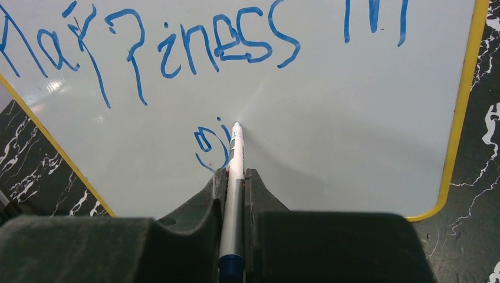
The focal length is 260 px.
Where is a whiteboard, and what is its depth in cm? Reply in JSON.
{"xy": [332, 73], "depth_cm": 16.4}
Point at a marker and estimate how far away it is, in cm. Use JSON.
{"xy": [234, 193], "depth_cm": 11.0}
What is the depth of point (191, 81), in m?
0.187
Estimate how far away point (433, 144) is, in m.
0.179
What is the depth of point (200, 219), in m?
0.077
